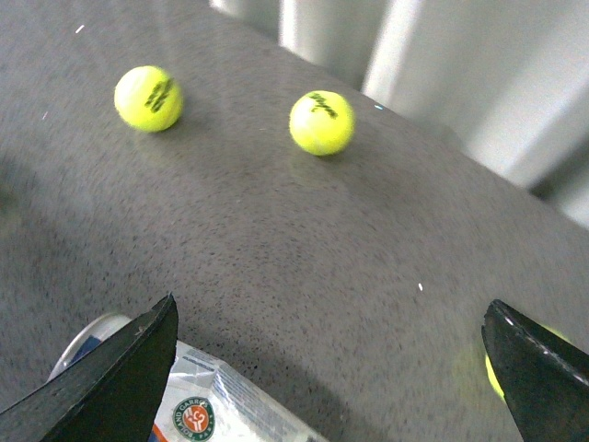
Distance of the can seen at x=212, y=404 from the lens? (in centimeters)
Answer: The depth of the can seen at x=212, y=404 is 23.6 centimeters.
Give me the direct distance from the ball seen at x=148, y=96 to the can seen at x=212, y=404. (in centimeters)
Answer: Taking depth into account, the ball seen at x=148, y=96 and the can seen at x=212, y=404 are 30.8 centimeters apart.
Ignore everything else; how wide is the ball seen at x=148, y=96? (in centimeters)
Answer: Edge to edge, the ball seen at x=148, y=96 spans 6.9 centimeters.
